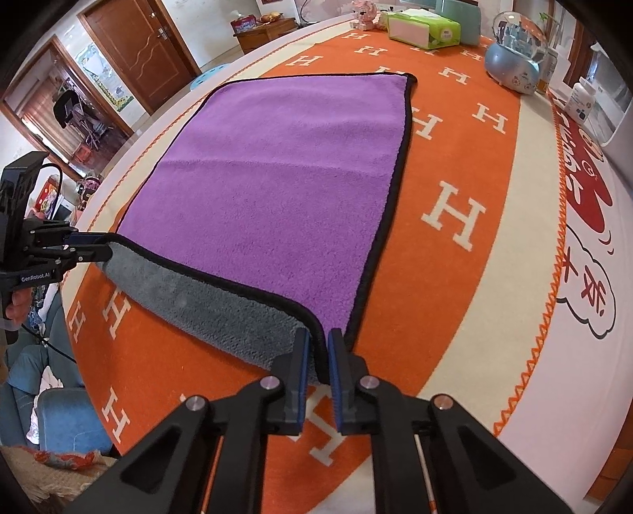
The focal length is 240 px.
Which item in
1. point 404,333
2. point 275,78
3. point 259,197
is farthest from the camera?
point 275,78

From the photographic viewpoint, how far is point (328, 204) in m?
0.17

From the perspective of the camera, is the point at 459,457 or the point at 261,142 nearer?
the point at 459,457

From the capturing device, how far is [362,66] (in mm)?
252

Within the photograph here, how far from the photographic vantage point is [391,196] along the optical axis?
166 millimetres

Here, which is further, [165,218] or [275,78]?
[275,78]

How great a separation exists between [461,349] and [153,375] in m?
0.24

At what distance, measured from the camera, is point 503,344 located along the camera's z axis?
0.12 meters

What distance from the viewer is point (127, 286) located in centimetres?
18.1

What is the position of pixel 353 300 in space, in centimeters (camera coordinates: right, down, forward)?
(2.2, 1.7, 14.8)

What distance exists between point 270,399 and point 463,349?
122mm

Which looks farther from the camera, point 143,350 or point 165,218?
point 165,218

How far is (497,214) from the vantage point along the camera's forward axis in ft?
0.50

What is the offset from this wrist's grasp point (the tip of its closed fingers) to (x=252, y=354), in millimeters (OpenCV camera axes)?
(-41, 15, 10)

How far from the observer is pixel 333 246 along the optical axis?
0.529ft

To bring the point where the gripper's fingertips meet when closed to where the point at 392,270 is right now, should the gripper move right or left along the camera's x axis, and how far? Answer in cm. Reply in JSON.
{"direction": "right", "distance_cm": 4.8}

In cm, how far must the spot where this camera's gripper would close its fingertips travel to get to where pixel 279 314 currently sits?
2.8

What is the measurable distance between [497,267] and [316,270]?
13.1 cm

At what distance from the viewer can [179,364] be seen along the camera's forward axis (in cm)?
15.6

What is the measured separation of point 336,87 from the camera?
226 mm

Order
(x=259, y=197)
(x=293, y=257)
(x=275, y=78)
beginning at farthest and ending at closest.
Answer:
1. (x=275, y=78)
2. (x=259, y=197)
3. (x=293, y=257)

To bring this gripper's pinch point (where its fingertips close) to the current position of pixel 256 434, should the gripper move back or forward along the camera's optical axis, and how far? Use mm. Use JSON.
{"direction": "back", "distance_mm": 75}

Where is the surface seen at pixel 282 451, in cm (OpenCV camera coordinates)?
(-2.3, 11.8, 12.6)

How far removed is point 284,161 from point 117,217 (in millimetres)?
243

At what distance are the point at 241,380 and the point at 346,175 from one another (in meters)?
0.17

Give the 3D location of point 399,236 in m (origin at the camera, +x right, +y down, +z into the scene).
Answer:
(0.057, -0.025, 0.160)
